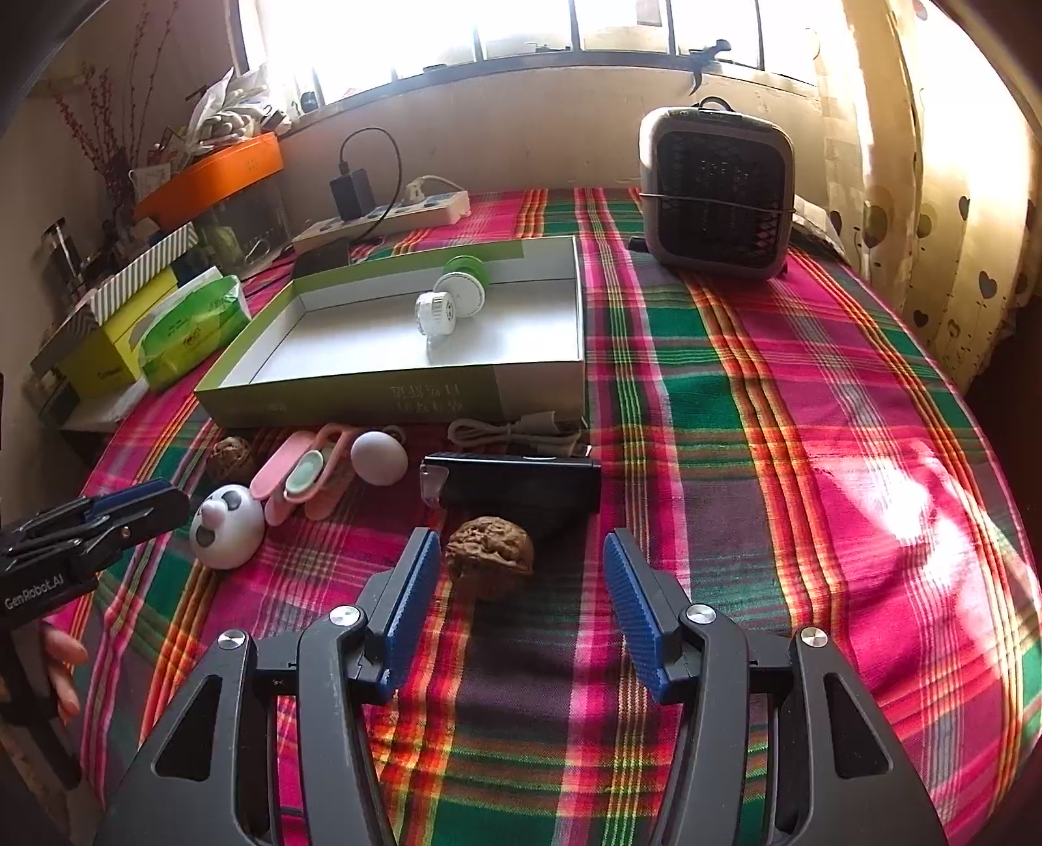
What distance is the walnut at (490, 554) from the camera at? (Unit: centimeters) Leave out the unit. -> 12.4
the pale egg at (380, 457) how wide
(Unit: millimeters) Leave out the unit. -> 26
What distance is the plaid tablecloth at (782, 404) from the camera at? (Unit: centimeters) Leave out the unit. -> 17.5
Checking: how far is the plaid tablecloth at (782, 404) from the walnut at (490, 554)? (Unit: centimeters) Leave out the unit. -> 16.4
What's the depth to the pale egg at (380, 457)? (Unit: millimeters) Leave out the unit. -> 163
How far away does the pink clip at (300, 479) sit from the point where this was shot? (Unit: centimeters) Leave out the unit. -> 15.5
